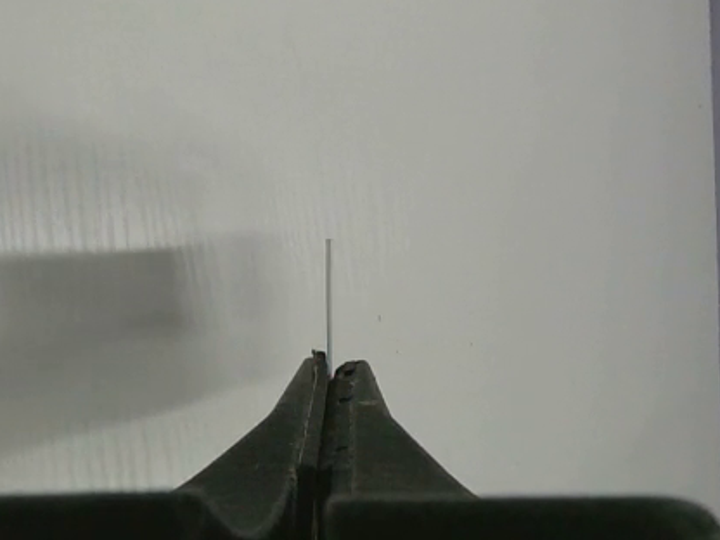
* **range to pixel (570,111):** 0.425 m
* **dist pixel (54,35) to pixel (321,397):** 0.150 m
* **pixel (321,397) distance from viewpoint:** 0.114 m
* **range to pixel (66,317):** 0.202 m
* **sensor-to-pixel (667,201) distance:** 0.540 m
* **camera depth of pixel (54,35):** 0.200 m
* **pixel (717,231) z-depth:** 0.660 m
